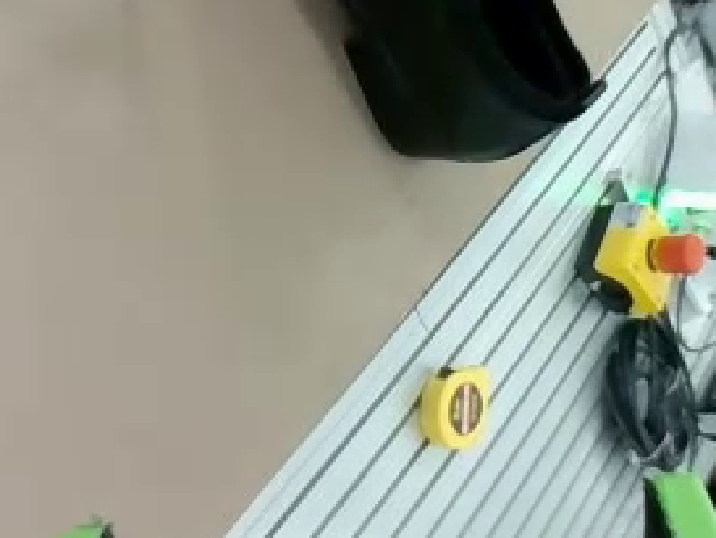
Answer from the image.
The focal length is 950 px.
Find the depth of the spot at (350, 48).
43.7 centimeters
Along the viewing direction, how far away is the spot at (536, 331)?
80.2 centimeters
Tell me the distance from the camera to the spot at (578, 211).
84.9 centimeters
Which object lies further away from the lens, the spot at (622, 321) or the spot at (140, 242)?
The spot at (622, 321)
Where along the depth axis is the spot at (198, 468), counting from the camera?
38.0 centimeters
